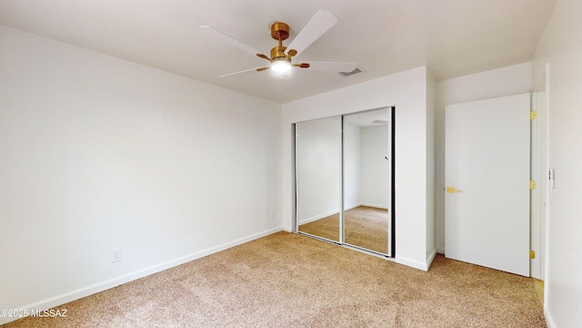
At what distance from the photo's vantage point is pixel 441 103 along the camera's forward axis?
321 cm

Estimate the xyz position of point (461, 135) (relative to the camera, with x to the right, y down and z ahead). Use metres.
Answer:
(2.22, -0.37, 2.93)

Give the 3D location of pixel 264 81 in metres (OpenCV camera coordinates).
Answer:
(-0.38, -1.16, 3.16)

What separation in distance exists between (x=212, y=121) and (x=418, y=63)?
9.16 feet

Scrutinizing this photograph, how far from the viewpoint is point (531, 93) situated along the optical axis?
2.56 metres

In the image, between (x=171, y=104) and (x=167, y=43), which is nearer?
(x=167, y=43)

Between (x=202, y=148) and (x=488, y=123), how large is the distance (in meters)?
3.72

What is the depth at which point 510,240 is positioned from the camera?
2.64 metres

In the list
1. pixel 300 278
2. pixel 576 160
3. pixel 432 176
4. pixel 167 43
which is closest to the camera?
pixel 576 160

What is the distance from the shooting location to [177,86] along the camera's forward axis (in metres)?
2.94

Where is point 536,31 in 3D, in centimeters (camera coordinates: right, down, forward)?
(216, -117, 199)

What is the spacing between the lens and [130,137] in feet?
8.44

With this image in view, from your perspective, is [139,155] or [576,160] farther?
[139,155]

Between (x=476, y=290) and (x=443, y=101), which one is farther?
(x=443, y=101)

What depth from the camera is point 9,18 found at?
1792mm

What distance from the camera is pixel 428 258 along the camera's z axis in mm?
2834

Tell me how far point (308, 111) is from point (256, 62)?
5.19 ft

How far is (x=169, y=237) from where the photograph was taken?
113 inches

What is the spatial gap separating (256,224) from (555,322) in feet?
11.1

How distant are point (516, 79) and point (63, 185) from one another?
5081 mm

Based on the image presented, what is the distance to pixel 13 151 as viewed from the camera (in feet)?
6.34

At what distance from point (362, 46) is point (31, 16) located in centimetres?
279

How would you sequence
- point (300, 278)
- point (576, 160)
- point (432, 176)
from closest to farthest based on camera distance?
point (576, 160) < point (300, 278) < point (432, 176)
